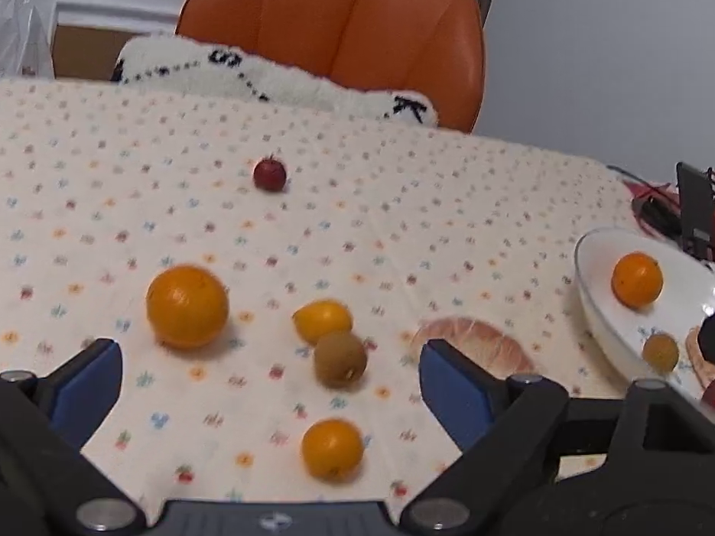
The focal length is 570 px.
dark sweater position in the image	dark sweater not found
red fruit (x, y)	<269, 173>
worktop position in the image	<34, 192>
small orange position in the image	<332, 449>
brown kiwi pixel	<339, 358>
